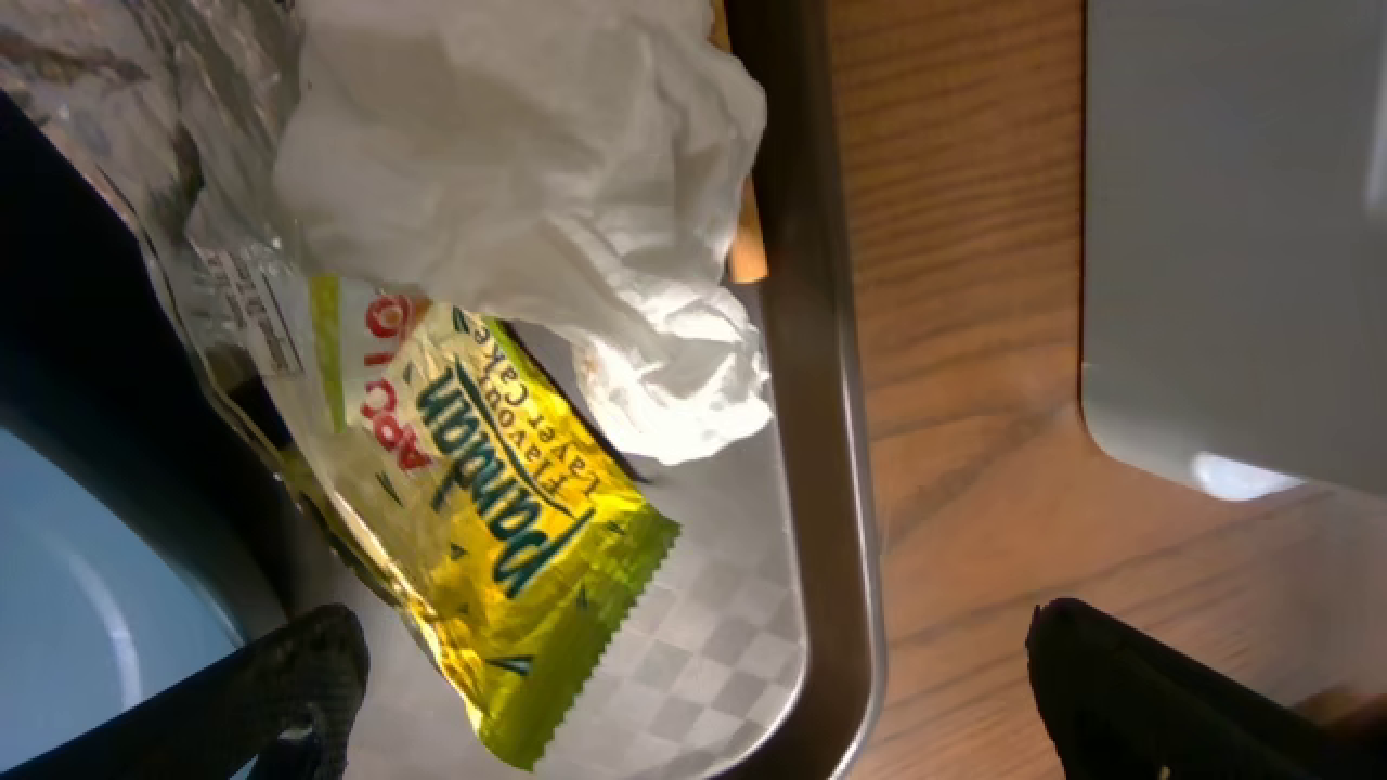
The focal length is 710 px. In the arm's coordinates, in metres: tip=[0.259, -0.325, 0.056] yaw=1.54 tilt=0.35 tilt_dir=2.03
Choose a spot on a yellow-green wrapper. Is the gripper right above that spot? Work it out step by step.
Yellow-green wrapper: at (510, 510)
Spot straight below the gripper: (619, 494)
Gap right in the image ≈ -0.021 m
Gap up in the image ≈ 0.005 m (measured in the arm's xy plane; from this camera angle, the point appears below the landing spot)
Image right, in the arm's axes = (cos(yaw), sin(yaw)) = (cos(1.54), sin(1.54)) = (0.031, 1.000)
Image up, in the arm's axes = (-sin(yaw), cos(yaw)) = (-1.000, 0.031)
Move = gap right × image right + gap up × image up = -0.021 × (0.031, 1.000) + 0.005 × (-1.000, 0.031) = (-0.006, -0.021) m
New position = tip + move = (0.259, -0.325) + (-0.006, -0.021) = (0.253, -0.346) m
Length of the move = √((-0.006)² + (-0.021)²) = 0.022 m
Lined up (within 0.02 m)? 0.022 ≥ 0.02, so no
